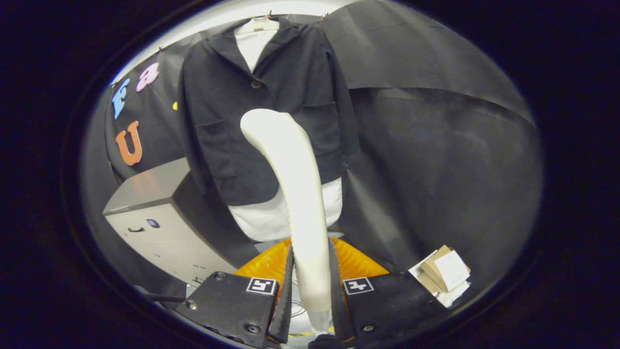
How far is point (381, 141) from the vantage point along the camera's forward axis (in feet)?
1.555

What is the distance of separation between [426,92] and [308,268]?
48.3 centimetres

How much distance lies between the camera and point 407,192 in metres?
0.451

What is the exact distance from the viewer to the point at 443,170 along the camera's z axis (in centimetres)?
31.4

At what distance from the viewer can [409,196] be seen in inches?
17.53

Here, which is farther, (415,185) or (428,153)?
(415,185)

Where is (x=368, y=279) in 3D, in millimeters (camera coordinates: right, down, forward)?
(30, 65, 64)

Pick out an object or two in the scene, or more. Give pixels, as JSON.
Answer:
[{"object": "white shirt", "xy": [266, 218]}, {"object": "black jacket", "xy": [279, 94]}, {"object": "garment steamer", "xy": [295, 194]}, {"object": "grey cabinet", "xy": [155, 218]}]

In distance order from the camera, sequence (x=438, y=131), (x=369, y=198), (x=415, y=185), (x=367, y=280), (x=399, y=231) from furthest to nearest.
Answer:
1. (x=369, y=198)
2. (x=399, y=231)
3. (x=415, y=185)
4. (x=438, y=131)
5. (x=367, y=280)

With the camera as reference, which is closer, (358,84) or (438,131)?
(438,131)

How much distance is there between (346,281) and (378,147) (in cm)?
50.8

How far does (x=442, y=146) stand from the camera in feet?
0.964

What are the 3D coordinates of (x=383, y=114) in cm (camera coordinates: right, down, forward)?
(22.2, -23.3, 42.4)

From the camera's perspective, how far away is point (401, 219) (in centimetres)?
49.7

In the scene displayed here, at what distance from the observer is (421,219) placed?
41.5cm

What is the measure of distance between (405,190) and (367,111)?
33.2 cm

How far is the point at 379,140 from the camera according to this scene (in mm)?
475

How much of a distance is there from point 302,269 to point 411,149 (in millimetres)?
451
